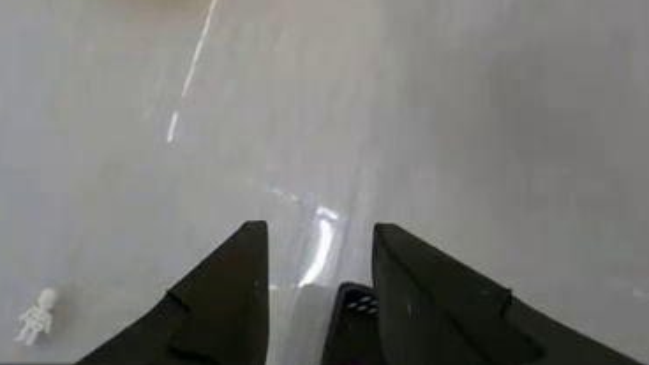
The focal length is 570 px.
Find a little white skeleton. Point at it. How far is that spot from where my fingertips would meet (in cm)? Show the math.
Where the fingertips would meet: pixel (324, 249), depth ≈ 11.0 cm
Little white skeleton: pixel (37, 314), depth ≈ 35.3 cm
Ahead = object depth - fingertip depth = 35.3 - 11.0 = 24.3 cm
Right of the fingertips ≈ -15.5 cm
Down from the fingertips ≈ 8.4 cm
Straight-line distance = √(ahead² + right² + down²) = √(24.3² + (-15.5)² + 8.4²) = 30.0 cm
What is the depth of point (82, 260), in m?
0.371
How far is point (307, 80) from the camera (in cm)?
42.4
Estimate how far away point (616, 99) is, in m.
0.459
